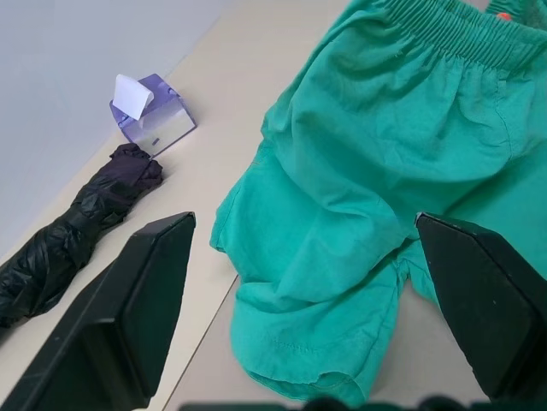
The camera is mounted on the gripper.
Q: Which of the two, the spot at pixel column 405, row 142 or the spot at pixel column 543, row 306, is further from the camera?
A: The spot at pixel column 405, row 142
Q: Answer this for the image: the spot at pixel column 492, row 385 closer to the camera than the spot at pixel column 433, row 247?
A: Yes
Q: What's the range from the camera to the spot at pixel column 269, row 295? Roughly is fine.
A: 24 centimetres
Q: How far away does the spot at pixel column 197, row 372 sit from the point where this was shot? Roughly is fine.
A: 27 centimetres
Q: How far away from the viewer does the spot at pixel column 230, row 318 sit? Roughly is fine.
A: 28 centimetres
Q: Measure how far the spot at pixel column 230, row 318 and the spot at pixel column 405, row 142 are from each other. Roughly is fine.
A: 20 centimetres
